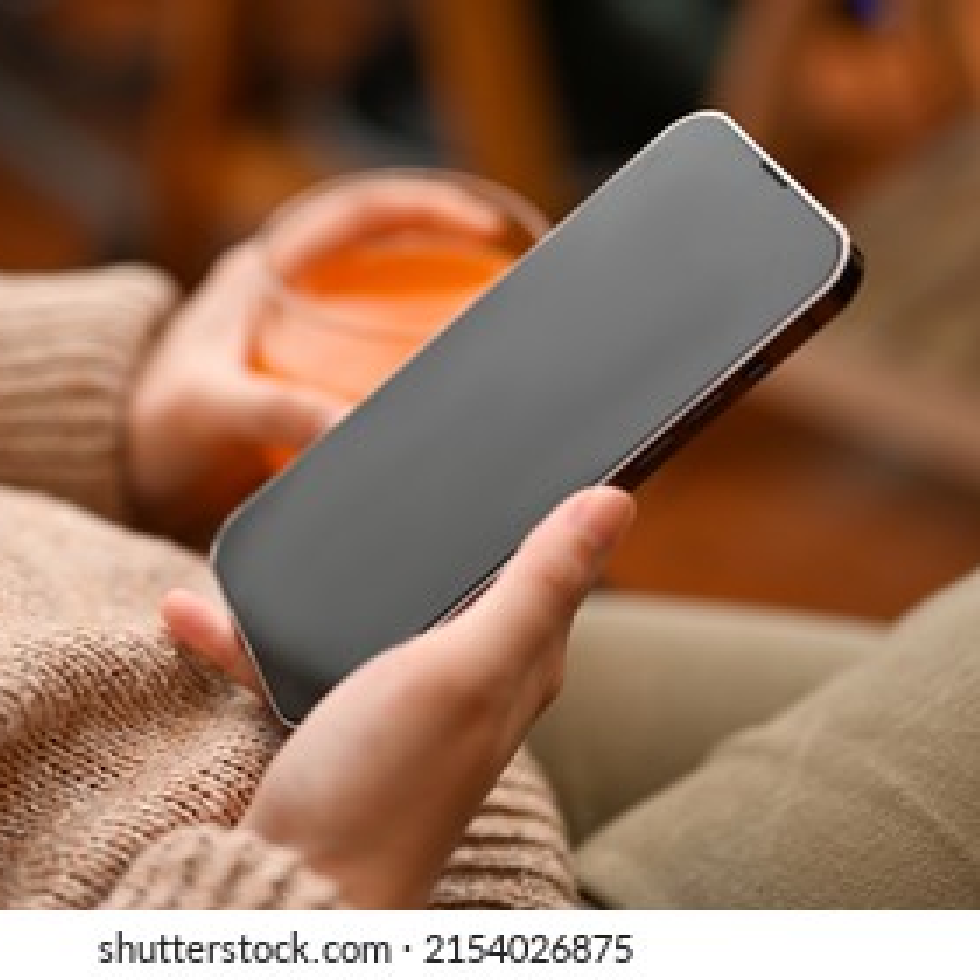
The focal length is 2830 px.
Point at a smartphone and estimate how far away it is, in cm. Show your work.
Pixel: (533, 400)
Edge pixels: (246, 645), (799, 190)
Apparent span = sqrt((799 - 246)^2 + (645 - 190)^2) = 716 px
Real span ≈ 14.9 cm
Depth = focal length * real span / apparent span = 2830 * 14.9 / 716 = 58.9 cm
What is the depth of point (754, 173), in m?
0.585
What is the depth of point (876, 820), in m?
0.578
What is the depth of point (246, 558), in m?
0.608
